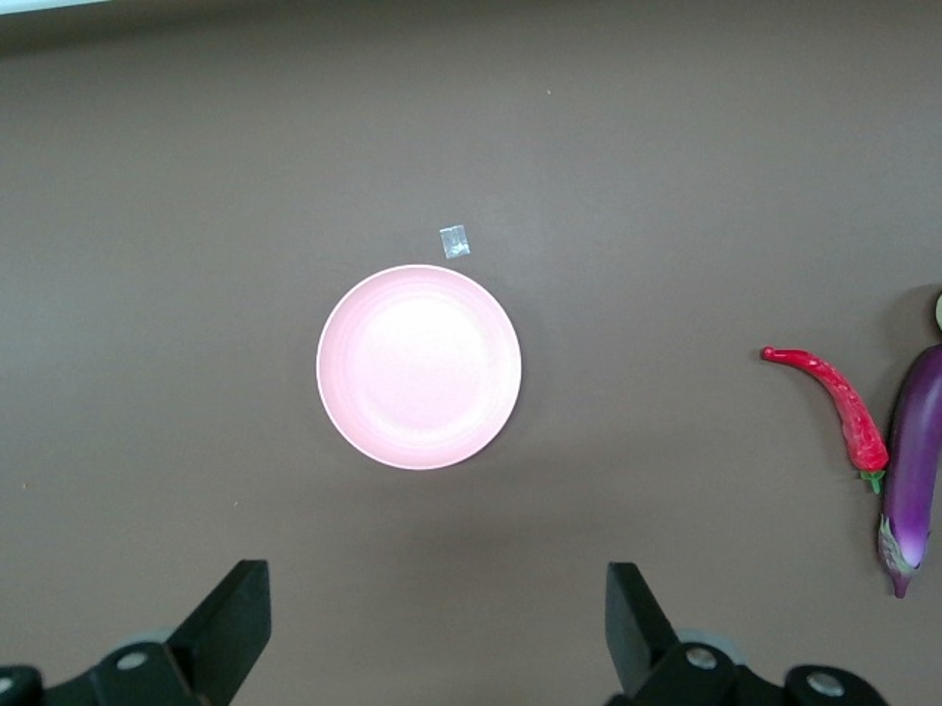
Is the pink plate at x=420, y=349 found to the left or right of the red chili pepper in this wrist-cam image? Left.
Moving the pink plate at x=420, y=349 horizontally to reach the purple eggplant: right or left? Right.
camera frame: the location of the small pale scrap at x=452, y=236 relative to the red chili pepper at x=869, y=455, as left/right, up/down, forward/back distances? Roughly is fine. 39 cm left / 21 cm up / 3 cm forward.
